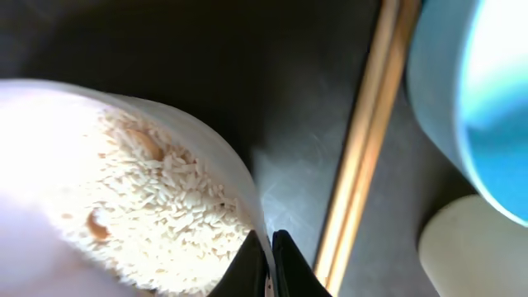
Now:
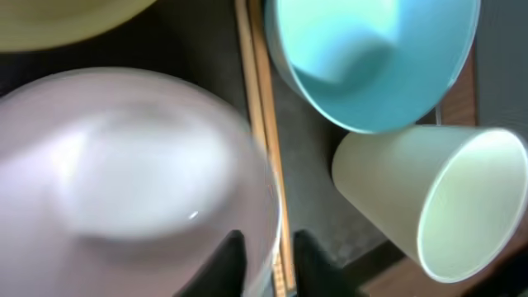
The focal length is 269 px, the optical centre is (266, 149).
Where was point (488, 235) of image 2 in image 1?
out of view
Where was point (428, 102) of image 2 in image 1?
out of view
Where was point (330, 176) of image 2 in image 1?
[416, 243]
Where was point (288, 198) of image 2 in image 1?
[353, 249]
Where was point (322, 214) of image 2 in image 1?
[387, 283]
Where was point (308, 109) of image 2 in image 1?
[426, 150]
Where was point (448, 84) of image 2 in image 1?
out of view
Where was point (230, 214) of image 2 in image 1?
hidden
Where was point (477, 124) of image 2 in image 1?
out of view
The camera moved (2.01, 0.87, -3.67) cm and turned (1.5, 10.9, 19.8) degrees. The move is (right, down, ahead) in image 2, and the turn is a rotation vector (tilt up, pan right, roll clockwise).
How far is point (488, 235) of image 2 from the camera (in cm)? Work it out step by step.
In image 1: out of view, so can't triangulate
Depth ≈ 14.5 cm
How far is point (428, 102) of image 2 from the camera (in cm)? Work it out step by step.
In image 1: out of view, so can't triangulate
Depth ≈ 14.7 cm
